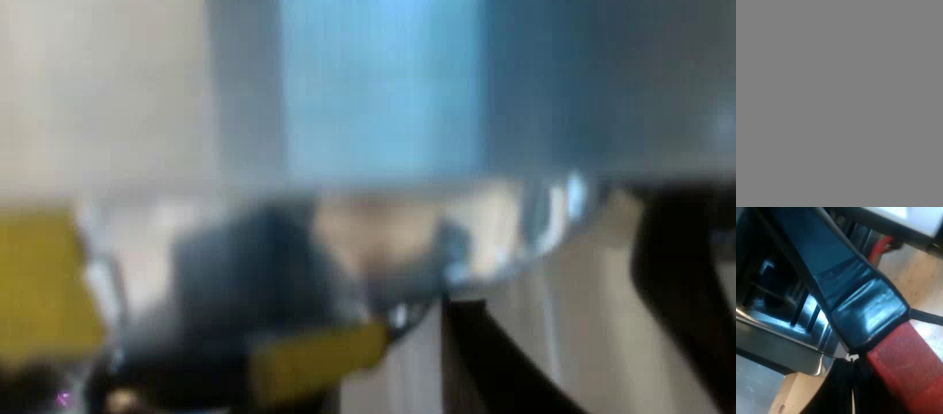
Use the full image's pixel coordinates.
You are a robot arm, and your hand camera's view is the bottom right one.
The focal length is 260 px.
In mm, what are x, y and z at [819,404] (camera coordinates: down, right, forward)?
(28, -6, 79)

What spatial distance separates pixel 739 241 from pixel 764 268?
3.5cm

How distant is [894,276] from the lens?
292 mm

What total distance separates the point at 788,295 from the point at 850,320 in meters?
0.14

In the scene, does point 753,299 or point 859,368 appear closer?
point 859,368

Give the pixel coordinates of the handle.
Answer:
(873,306)

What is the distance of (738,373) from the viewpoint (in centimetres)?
23.1

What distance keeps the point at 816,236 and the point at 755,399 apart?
170mm

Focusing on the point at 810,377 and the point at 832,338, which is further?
the point at 810,377

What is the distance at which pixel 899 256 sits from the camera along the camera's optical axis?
296 mm

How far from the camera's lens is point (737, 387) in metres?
0.23

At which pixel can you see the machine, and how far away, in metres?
(765, 332), 0.231 metres

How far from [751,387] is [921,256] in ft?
0.72

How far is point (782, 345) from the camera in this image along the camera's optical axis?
0.23 metres

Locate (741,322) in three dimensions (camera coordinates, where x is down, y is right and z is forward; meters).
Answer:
(0.011, -0.086, 0.234)

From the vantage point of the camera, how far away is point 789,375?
0.799 feet

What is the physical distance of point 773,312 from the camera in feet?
0.77

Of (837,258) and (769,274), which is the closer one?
(837,258)

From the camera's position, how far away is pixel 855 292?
103 millimetres
